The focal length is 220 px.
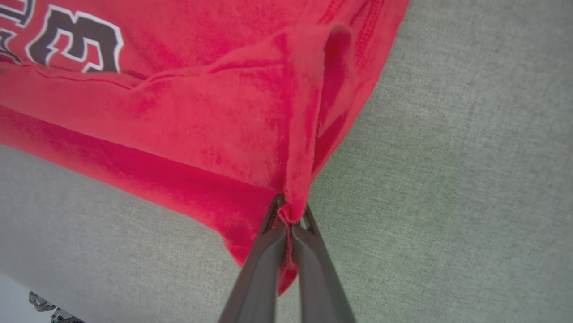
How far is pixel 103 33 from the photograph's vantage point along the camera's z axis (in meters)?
0.131

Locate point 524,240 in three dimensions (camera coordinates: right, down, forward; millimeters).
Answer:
(134, 45, 117)

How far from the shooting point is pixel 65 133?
0.484ft

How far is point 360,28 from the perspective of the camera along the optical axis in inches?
4.30

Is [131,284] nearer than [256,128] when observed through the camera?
No

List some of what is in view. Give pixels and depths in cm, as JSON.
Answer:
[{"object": "garment", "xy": [201, 125], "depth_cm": 12.7}]

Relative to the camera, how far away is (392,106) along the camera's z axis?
12.0 centimetres

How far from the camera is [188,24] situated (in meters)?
0.124

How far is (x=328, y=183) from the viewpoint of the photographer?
0.128 m

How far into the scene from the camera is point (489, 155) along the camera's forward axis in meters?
0.116

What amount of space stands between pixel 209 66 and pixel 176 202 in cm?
8.3

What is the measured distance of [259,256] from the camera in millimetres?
65

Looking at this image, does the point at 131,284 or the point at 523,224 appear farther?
the point at 131,284

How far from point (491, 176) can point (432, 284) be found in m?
0.069

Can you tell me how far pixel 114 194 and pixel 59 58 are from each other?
9.9cm

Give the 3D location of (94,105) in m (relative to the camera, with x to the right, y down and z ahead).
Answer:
(-0.121, -0.035, 0.135)

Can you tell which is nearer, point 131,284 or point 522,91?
point 522,91

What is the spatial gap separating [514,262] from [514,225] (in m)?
0.022
